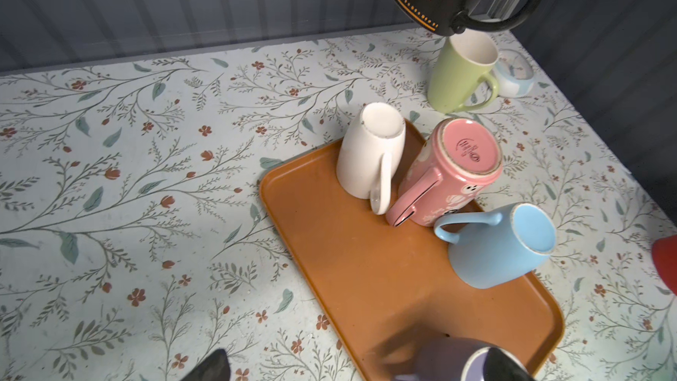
**Question:** Which side of the frame must the white mug at (x=372, y=147) be shifted toward so it is in line with the gripper?
**Answer:** left

**Question:** Does a forward move of 9 cm leave the gripper's fingertips short of the white mug at (x=372, y=147)? True or false?
**Answer:** true

**Question:** Taking the white mug at (x=372, y=147) as the starting point, is the light green mug at (x=466, y=77) up or down in the frame?
**Answer:** up

**Question:** Say left or right: where is the gripper relative to the light green mug at (x=466, y=77) in the picture?
**Answer:** left

